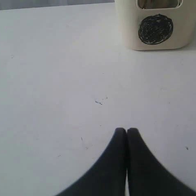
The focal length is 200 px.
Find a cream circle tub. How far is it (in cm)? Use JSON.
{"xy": [157, 41], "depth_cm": 38.1}
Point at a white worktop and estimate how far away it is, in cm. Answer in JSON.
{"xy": [55, 81], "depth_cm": 34.8}
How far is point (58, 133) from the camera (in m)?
0.264
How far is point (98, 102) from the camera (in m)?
0.305
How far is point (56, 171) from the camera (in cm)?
22.4
